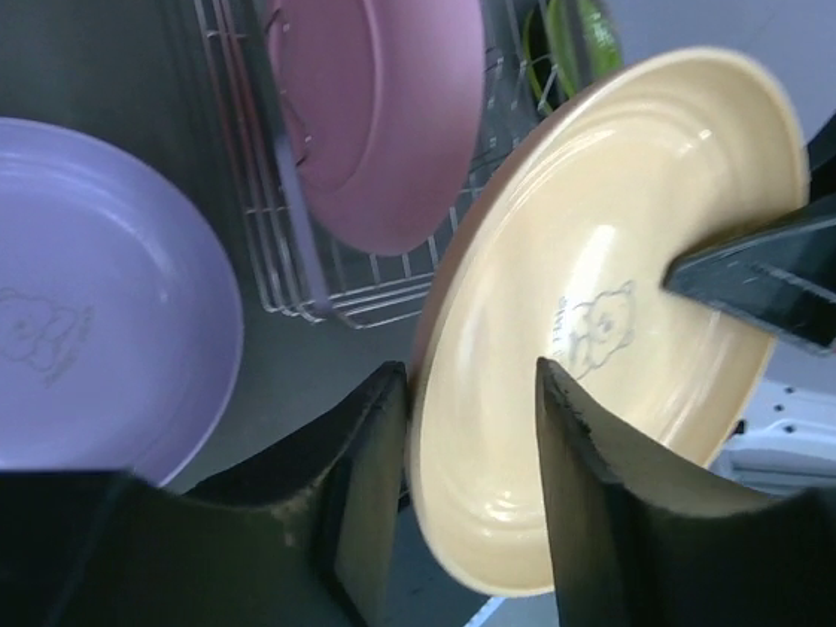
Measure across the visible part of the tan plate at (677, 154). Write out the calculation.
Real size ~ 18.3 cm
Edge pixels: (468, 584), (734, 52)
Size in the image = sqrt((734 - 468)**2 + (584 - 52)**2) = 595 px
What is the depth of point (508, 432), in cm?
20.2
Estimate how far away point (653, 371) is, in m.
0.253
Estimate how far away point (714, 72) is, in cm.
17.7
